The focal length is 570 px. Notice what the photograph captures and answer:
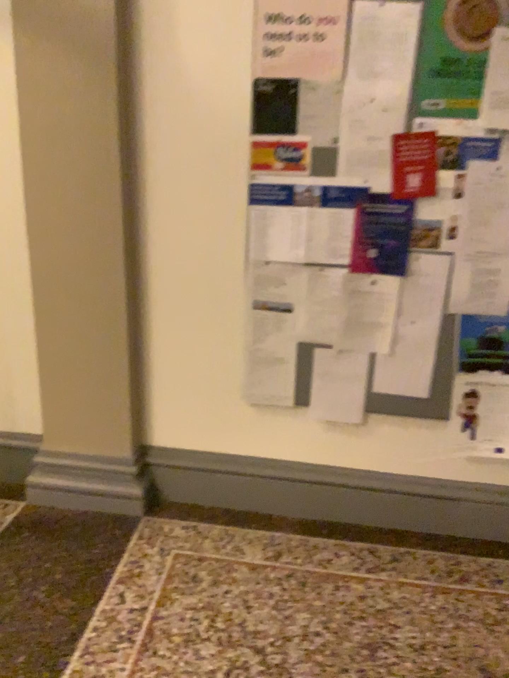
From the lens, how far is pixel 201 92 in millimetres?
1962

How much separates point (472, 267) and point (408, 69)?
69 cm

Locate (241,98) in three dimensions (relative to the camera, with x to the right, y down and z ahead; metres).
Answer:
(-0.04, -0.80, 1.94)

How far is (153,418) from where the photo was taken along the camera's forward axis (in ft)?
7.80

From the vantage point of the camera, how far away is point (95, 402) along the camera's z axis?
7.50ft

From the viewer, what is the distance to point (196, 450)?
2387mm

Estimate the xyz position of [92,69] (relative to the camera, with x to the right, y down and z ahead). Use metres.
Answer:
(-0.53, -0.87, 1.90)

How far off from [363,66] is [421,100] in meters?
0.22

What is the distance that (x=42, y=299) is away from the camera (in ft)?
7.29

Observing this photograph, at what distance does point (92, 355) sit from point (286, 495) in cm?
97

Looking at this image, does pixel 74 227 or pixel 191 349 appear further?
pixel 191 349

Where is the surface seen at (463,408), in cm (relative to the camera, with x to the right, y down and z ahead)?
(78, 28, 212)

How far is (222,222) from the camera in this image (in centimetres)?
209

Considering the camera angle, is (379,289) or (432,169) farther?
(379,289)

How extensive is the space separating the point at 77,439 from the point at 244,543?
797 mm

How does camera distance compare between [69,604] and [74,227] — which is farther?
[74,227]

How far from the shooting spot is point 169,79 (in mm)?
1960

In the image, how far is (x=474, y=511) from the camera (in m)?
2.26

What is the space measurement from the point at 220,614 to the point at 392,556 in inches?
27.6

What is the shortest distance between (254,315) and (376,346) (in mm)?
469

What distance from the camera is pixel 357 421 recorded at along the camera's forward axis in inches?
88.4

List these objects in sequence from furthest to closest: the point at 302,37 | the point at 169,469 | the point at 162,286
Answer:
the point at 169,469, the point at 162,286, the point at 302,37

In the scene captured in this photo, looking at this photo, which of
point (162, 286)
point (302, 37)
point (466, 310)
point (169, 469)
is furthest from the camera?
point (169, 469)
